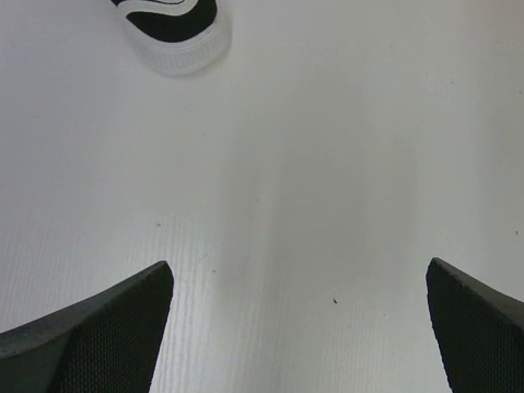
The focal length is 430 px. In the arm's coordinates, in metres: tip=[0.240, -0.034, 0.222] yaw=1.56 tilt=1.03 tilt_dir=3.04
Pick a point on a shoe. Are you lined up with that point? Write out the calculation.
Shoe: pixel (183, 4)
Spot straight below the gripper: (258, 272)
Offset right in the picture ≈ -0.060 m
Offset up in the picture ≈ 0.187 m
Picture right, in the arm's axes = (cos(yaw), sin(yaw)) = (cos(1.56), sin(1.56)) = (0.011, 1.000)
Picture up, in the arm's axes = (-sin(yaw), cos(yaw)) = (-1.000, 0.011)
Move = offset right × picture right + offset up × picture up = -0.060 × (0.011, 1.000) + 0.187 × (-1.000, 0.011) = (-0.188, -0.058) m
Goal = tip + move = (0.240, -0.034) + (-0.188, -0.058) = (0.052, -0.092) m
Distance to move = √((-0.188)² + (-0.058)²) = 0.197 m
Lined up (within 0.02 m)? 0.197 ≥ 0.02, so no
